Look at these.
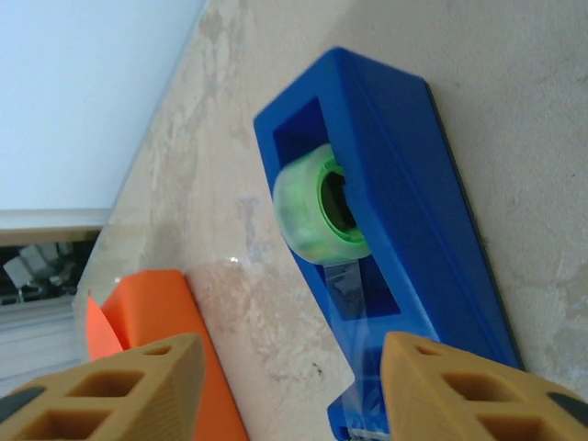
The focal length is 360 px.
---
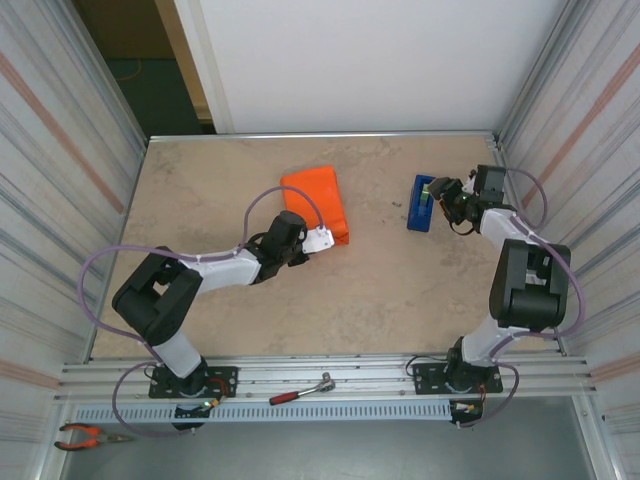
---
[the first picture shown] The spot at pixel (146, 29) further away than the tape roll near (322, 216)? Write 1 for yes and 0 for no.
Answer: 1
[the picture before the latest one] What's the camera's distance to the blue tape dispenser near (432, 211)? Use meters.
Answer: 0.140m
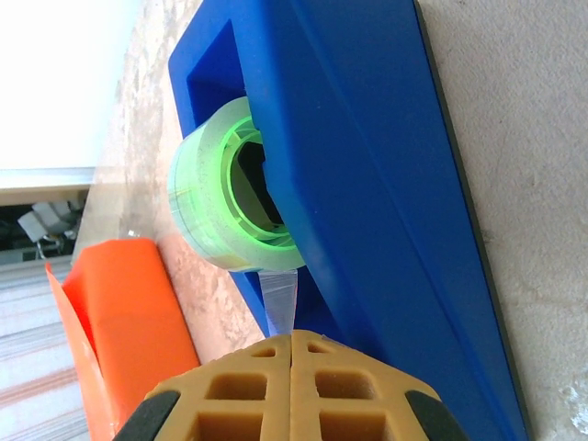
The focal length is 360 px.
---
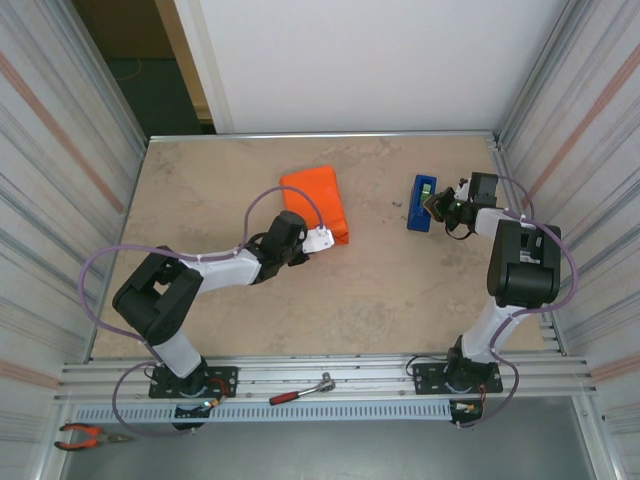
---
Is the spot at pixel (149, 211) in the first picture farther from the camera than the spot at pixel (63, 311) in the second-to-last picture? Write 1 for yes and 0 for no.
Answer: 1
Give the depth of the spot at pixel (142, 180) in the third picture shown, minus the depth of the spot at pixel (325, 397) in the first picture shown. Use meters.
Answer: 0.131m
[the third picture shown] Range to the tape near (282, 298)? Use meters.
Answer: 0.101m
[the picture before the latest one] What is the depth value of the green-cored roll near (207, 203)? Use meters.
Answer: 0.084m
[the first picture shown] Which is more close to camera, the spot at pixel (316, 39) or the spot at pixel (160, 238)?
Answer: The spot at pixel (316, 39)
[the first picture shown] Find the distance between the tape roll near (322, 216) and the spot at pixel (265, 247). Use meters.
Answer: 0.156m
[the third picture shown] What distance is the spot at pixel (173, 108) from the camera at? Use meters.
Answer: 0.288m
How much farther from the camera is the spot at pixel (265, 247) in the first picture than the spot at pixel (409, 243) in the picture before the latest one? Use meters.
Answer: 0.187m
